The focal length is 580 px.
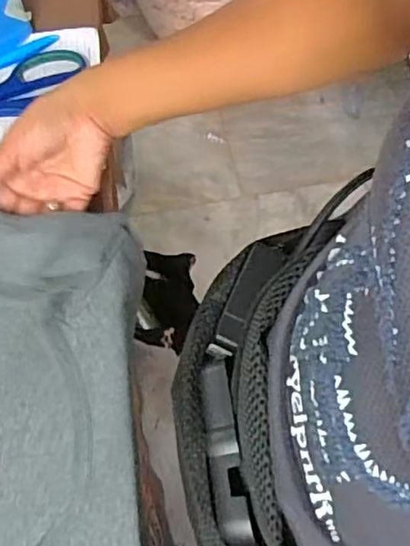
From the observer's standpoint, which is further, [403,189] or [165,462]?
[165,462]

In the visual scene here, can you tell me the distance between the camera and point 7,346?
43.7cm

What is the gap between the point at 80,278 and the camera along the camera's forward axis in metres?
0.455

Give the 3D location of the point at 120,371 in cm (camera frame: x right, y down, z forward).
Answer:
(-6.6, 7.6, 44.5)

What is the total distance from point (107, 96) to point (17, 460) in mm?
272

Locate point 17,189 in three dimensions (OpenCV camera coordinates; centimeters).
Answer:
(-14.8, -6.5, 44.1)

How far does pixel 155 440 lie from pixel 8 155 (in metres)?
0.664

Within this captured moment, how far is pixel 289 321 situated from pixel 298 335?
0.45 inches

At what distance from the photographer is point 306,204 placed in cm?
146.7

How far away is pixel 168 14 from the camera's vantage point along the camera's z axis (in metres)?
1.476

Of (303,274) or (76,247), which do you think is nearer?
(303,274)

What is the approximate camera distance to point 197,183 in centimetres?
147.3

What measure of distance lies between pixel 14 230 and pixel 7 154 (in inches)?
2.19

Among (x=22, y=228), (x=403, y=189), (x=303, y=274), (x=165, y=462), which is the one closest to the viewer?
(x=403, y=189)

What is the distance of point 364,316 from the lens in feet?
0.917

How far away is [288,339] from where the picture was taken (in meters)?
0.317

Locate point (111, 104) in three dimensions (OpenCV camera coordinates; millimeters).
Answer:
(-68, -122, 413)

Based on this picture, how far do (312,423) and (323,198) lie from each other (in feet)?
4.033

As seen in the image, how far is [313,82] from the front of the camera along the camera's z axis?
40.6 cm

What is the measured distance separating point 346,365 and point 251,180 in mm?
1259

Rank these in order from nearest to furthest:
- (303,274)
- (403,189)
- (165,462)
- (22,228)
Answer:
(403,189)
(303,274)
(22,228)
(165,462)

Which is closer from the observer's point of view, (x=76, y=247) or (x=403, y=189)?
(x=403, y=189)

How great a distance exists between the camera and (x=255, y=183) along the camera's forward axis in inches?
59.20
